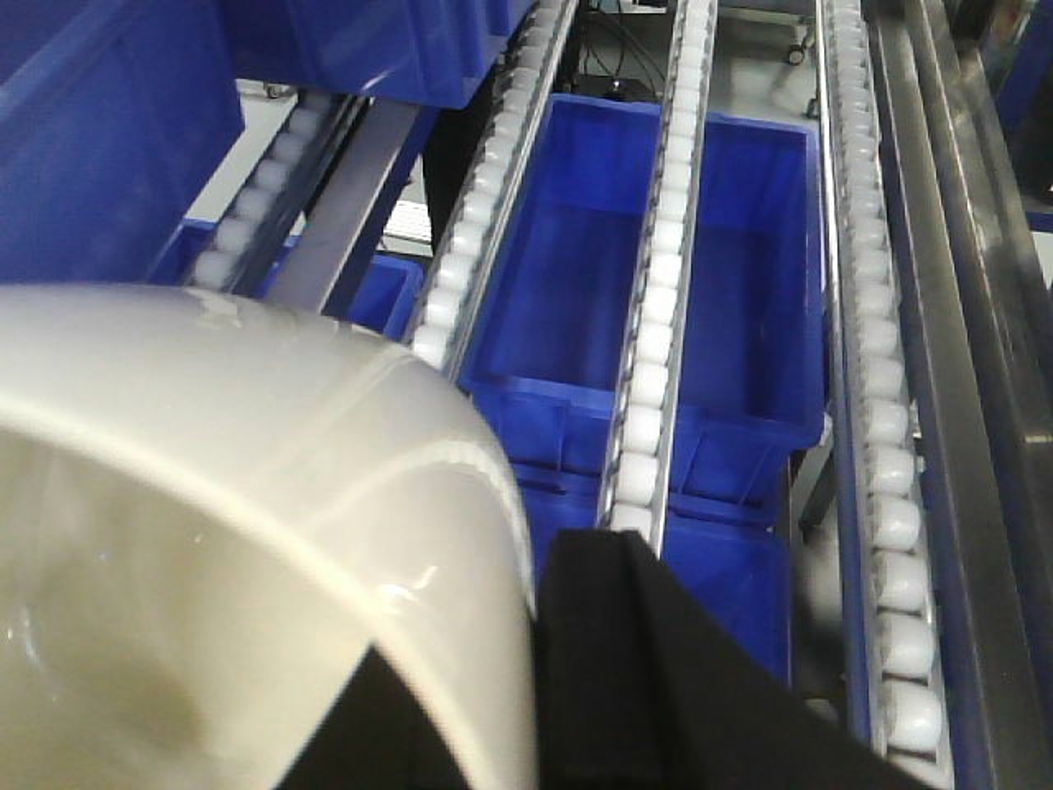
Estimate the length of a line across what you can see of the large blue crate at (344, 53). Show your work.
True size ≈ 20.0 cm
Endpoints: (234, 53), (497, 53)
Size in the image = 497 - 234 = 263 px
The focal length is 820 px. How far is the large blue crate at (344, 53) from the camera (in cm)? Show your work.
Distance from the camera = focal length · true size / size in the image = 820 · 20.0 / 263 = 62.4 cm
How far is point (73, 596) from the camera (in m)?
0.149
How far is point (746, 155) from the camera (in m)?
0.997
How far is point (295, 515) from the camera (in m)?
0.073
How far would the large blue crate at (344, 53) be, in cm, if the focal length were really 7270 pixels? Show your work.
Distance from the camera = focal length · true size / size in the image = 7270 · 20.0 / 263 = 552.9 cm
